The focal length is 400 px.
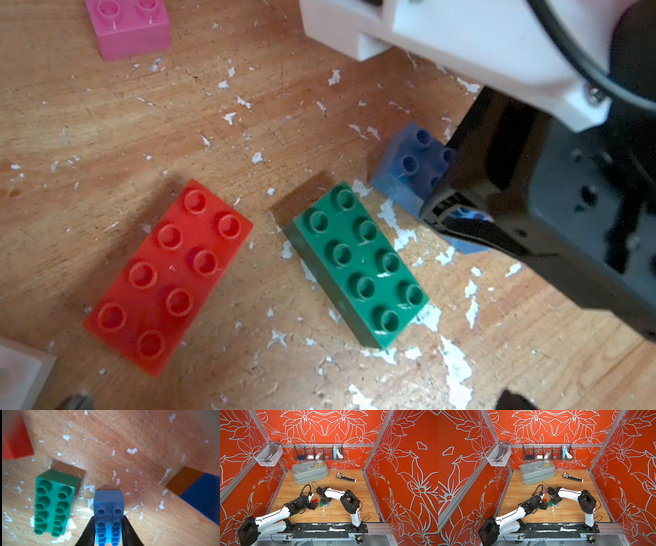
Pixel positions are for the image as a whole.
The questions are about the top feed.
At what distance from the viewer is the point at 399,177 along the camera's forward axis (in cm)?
19.3

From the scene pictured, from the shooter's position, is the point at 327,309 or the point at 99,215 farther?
the point at 327,309

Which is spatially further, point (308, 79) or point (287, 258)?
point (308, 79)

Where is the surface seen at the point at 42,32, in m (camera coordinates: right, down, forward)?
(-0.131, -0.074, 0.168)

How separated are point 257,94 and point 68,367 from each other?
139 millimetres

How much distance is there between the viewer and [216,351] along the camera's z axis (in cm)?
16.7

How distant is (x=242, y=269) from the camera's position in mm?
179

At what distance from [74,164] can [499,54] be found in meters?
0.16

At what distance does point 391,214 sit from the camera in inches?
8.46

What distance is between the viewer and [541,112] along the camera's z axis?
5.11 inches

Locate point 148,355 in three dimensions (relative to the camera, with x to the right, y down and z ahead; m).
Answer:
(-0.064, 0.050, 0.139)

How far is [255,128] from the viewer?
7.76 inches

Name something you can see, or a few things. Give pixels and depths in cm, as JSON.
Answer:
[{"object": "pink square", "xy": [123, 11], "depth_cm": 16.7}]

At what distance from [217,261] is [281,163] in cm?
6.1

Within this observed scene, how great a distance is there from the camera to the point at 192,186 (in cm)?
16.0

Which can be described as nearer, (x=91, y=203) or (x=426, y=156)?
(x=91, y=203)

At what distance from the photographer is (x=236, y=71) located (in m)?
0.20

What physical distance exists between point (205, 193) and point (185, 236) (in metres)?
0.02
